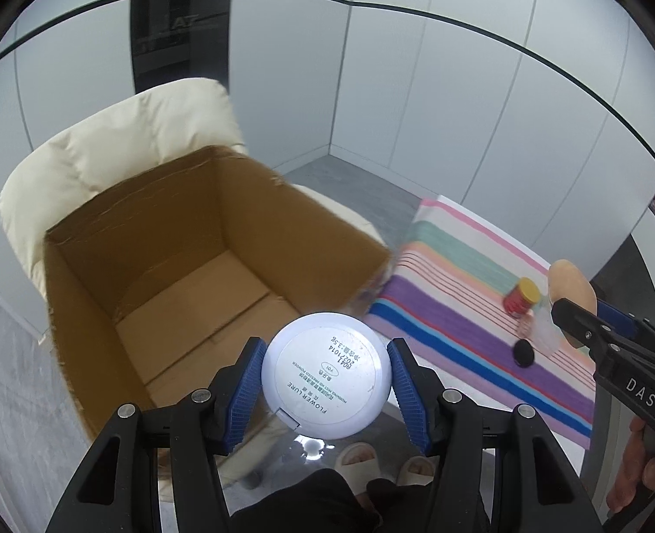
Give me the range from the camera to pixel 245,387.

Around 8.3 centimetres.

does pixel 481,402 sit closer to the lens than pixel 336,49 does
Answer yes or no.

Yes.

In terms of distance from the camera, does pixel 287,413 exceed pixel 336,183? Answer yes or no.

No.

